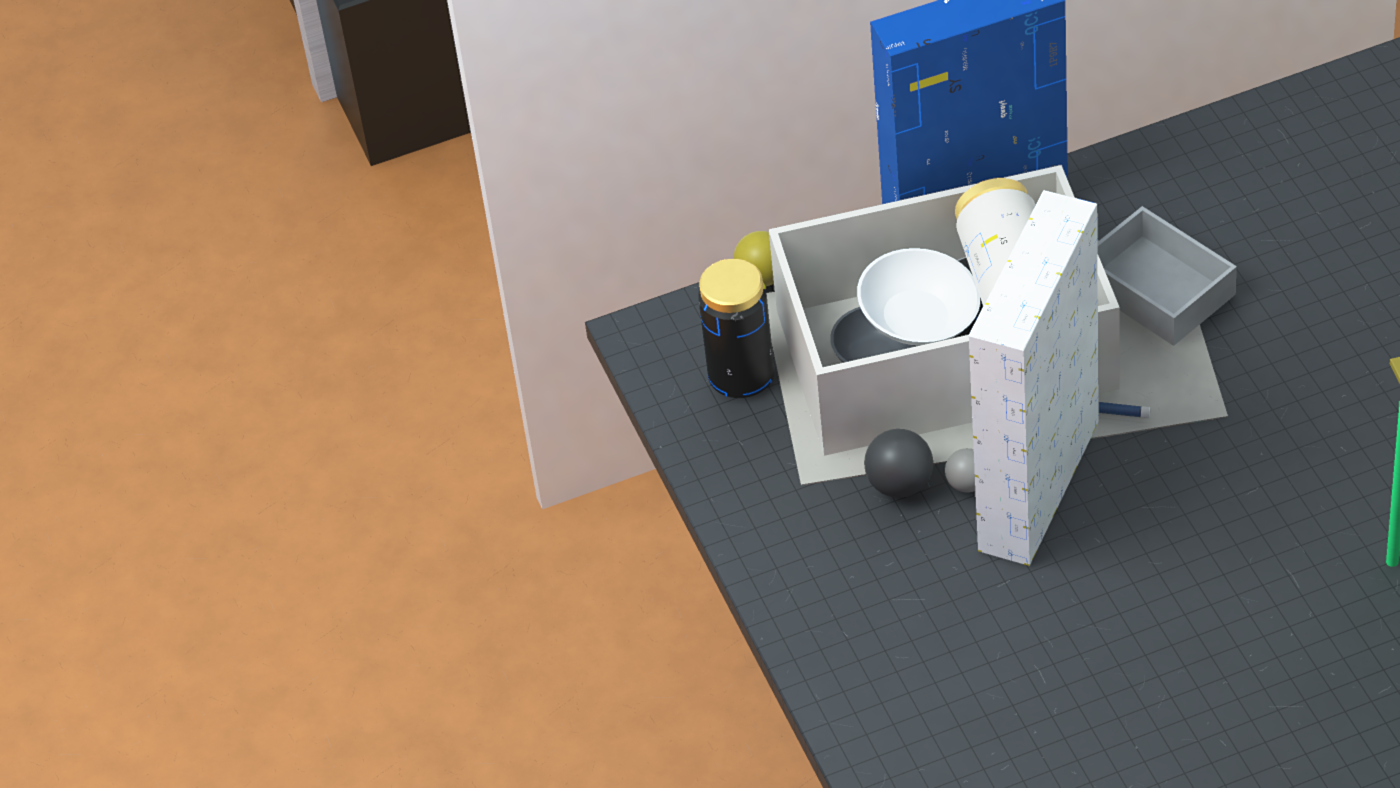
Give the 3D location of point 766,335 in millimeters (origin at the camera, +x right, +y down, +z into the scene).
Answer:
(65, -57, 3745)

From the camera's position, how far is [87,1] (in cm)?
521.1

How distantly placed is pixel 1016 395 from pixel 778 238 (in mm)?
415

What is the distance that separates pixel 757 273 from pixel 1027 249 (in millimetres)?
340

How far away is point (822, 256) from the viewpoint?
150.00 inches

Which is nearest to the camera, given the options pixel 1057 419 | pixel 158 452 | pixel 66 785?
pixel 1057 419

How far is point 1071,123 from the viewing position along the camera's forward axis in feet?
14.526

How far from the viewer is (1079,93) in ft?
14.424

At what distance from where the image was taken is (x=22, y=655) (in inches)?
175.93

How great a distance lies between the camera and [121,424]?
469.5 centimetres

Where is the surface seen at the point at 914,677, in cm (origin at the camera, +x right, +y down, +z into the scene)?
(20.0, 26.4, 355.0)

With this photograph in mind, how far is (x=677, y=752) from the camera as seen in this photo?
169.25 inches

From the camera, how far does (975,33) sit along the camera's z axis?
3.695 m

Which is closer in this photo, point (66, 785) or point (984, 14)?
point (984, 14)

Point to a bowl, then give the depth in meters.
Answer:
(918,296), 3.771 meters

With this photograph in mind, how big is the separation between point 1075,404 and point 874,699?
347 mm

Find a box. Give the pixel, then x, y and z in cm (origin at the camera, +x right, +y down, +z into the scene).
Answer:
(969, 93), at (26.5, -29.5, 375.1)

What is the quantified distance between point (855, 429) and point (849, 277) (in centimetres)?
19.7
